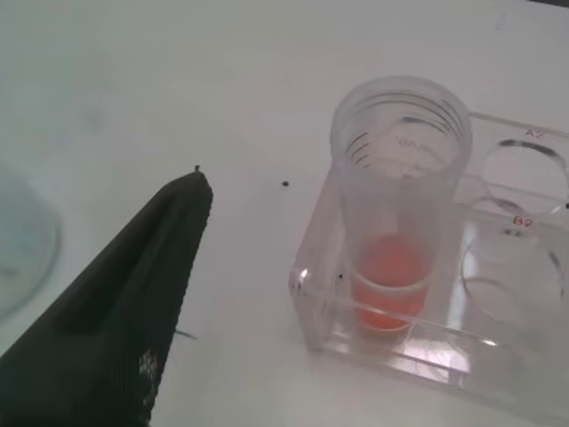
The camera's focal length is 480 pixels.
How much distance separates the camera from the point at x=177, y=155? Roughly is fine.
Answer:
25 centimeters
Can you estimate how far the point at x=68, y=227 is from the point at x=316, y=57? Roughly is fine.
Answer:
16 centimeters
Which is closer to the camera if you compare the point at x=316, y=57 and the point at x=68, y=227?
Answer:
the point at x=68, y=227
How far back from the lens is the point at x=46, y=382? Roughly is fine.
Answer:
7 centimeters
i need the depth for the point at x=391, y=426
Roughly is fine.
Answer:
17 centimeters
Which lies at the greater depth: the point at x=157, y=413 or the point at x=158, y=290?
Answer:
the point at x=157, y=413
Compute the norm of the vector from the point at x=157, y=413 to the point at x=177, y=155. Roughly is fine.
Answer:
12 centimeters
